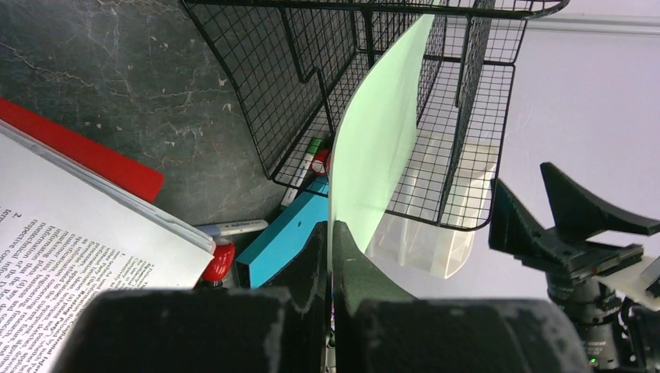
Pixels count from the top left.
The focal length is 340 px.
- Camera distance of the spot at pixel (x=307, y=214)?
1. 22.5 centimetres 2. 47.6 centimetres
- 2. 47.6 centimetres
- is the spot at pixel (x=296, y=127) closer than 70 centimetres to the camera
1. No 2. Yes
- 2. Yes
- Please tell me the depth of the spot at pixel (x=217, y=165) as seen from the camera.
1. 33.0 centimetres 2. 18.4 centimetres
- 1. 33.0 centimetres
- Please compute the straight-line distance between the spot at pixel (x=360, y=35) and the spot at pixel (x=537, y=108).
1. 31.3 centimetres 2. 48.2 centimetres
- 2. 48.2 centimetres
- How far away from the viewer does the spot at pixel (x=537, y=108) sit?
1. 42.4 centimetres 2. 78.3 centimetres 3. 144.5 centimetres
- 2. 78.3 centimetres
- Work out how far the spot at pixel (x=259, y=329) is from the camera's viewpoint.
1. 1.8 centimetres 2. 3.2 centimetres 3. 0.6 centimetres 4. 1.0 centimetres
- 2. 3.2 centimetres
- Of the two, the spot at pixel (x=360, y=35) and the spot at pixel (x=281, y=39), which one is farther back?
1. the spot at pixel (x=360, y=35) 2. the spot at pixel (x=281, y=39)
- 1. the spot at pixel (x=360, y=35)
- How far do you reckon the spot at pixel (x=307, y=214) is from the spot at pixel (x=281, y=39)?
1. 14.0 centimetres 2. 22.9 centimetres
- 2. 22.9 centimetres
